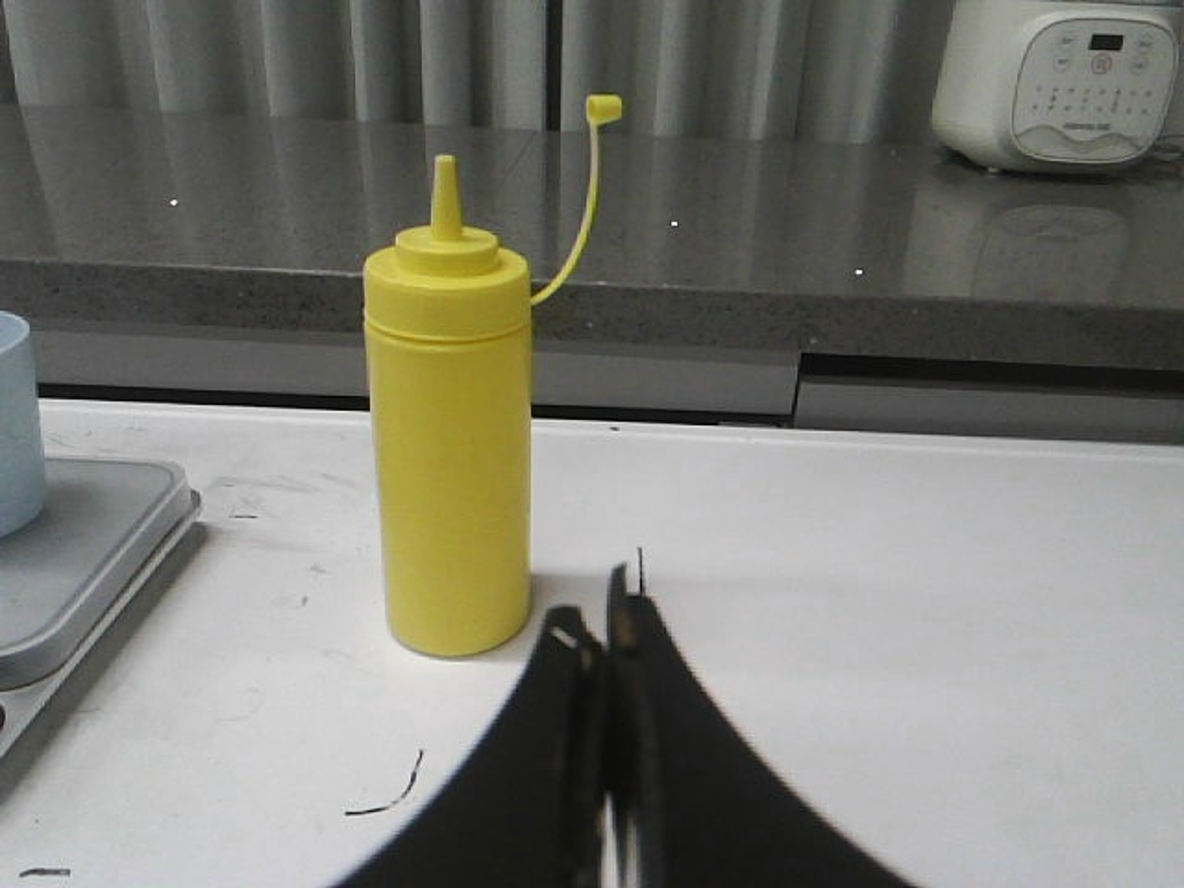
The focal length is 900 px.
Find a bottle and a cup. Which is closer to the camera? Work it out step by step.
Bottle: pixel (450, 300), depth ~ 31.6 cm
Cup: pixel (23, 454), depth ~ 37.9 cm
Depths: 31.6 < 37.9
Answer: bottle
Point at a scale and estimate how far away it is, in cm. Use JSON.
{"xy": [113, 517], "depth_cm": 40.8}
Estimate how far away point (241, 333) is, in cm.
58.2
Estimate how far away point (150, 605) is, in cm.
40.8
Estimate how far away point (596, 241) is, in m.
0.636
